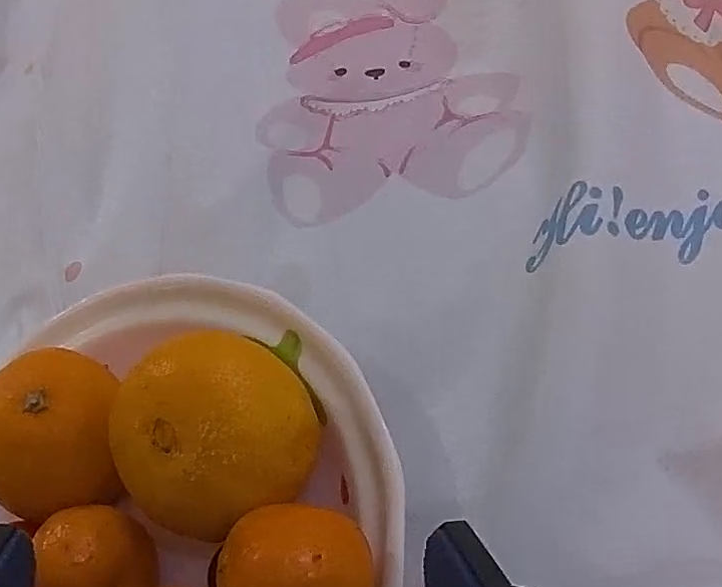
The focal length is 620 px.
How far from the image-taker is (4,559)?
3.45 inches

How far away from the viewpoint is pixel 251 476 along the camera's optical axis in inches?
6.13

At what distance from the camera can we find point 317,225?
9.16 inches

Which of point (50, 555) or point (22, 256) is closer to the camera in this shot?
point (50, 555)

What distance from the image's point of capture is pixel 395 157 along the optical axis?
9.28 inches

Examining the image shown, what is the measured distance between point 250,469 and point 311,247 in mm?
97

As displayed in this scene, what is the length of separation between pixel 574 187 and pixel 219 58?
195mm

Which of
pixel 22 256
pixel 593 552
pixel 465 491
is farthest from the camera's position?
pixel 22 256

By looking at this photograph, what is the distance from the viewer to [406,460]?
178 millimetres

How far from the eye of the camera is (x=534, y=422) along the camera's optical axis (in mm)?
162

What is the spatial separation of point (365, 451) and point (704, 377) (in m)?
0.102

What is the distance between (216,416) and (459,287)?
0.089 metres

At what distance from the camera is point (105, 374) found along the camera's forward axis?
20.3cm

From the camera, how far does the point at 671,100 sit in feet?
0.661

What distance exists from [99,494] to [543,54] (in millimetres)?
233

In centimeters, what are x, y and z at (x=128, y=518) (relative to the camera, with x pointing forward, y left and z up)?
(17.8, 7.3, -7.2)

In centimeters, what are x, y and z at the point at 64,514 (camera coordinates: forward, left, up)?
(16.9, 9.2, -6.9)

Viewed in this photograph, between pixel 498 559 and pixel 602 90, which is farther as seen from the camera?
pixel 602 90

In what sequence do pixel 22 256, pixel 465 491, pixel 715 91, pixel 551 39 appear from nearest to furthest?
pixel 465 491 → pixel 715 91 → pixel 551 39 → pixel 22 256

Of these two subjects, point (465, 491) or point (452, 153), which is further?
point (452, 153)

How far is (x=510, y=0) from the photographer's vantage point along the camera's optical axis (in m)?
0.251

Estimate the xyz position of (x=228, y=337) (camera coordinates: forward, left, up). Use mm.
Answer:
(173, 38, -12)

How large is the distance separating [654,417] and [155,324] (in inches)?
6.87
